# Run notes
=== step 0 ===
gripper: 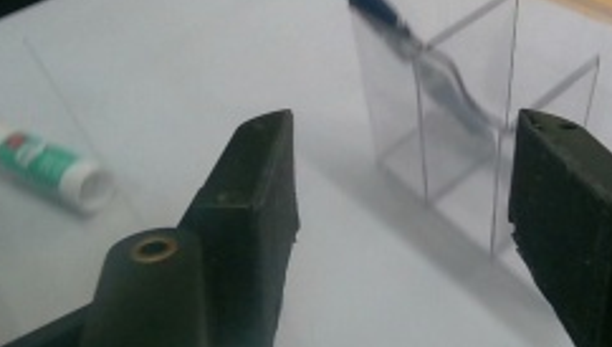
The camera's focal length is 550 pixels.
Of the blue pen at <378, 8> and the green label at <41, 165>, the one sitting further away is the green label.
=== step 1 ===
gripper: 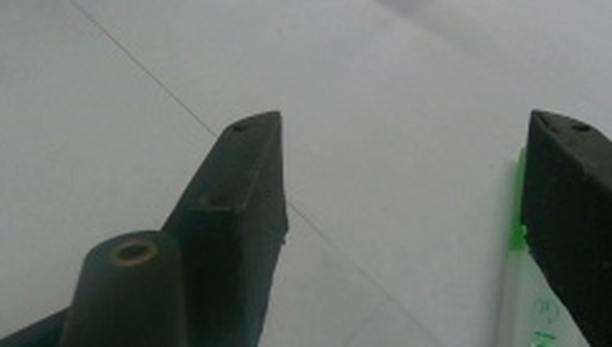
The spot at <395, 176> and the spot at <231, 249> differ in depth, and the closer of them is the spot at <231, 249>.
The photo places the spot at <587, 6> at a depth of 22cm.
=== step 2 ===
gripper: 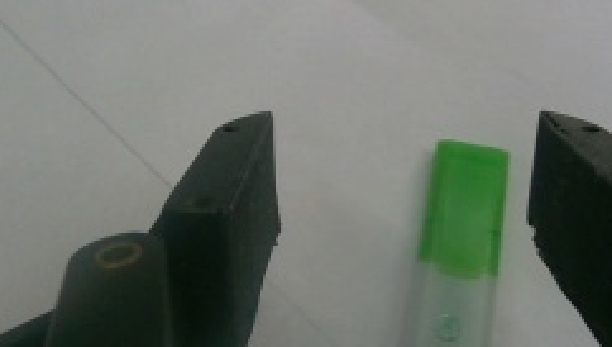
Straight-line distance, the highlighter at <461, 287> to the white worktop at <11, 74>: 18cm.
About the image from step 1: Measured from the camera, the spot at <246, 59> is 23cm away.
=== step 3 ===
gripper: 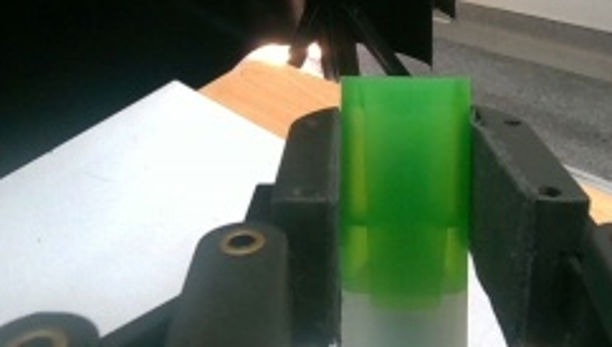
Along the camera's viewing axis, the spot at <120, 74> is 120cm out.
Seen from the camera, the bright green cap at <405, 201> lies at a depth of 9cm.
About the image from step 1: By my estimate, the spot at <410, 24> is 23cm from the camera.
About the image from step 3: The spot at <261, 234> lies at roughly 7cm from the camera.
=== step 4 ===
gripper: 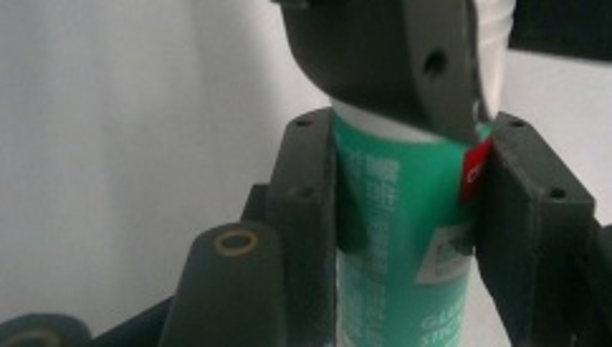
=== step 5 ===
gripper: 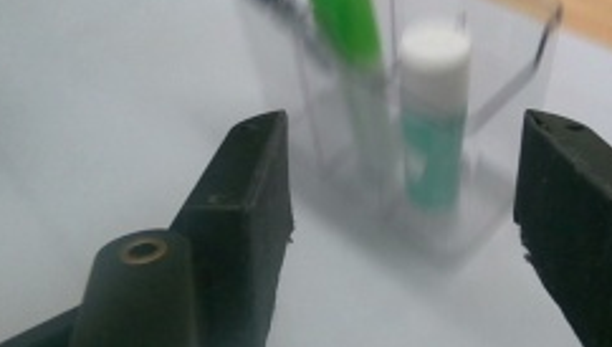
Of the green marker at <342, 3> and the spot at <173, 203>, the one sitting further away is the spot at <173, 203>.
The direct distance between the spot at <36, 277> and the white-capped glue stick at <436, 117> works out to 20cm.
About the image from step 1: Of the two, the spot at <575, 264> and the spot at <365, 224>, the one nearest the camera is the spot at <575, 264>.
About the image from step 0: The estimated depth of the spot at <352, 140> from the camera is 31cm.
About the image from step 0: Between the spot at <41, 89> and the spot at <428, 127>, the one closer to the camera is the spot at <428, 127>.
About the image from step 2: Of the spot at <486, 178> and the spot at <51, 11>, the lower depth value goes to the spot at <486, 178>.
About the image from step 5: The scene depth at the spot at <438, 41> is 22cm.
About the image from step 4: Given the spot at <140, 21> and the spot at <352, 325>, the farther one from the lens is the spot at <140, 21>.
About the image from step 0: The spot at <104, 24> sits 45cm from the camera.
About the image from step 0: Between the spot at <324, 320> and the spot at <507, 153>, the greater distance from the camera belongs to the spot at <324, 320>.
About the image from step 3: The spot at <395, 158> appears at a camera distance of 9cm.
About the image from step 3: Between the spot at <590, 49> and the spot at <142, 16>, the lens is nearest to the spot at <142, 16>.
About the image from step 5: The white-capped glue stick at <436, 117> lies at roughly 18cm from the camera.
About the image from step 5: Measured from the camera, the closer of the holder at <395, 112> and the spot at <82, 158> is the holder at <395, 112>.
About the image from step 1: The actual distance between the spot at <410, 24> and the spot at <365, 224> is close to 10cm.
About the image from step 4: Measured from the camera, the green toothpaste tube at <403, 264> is 9cm away.
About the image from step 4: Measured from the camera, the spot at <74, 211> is 13cm away.
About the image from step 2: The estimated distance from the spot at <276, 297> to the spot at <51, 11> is 15cm.
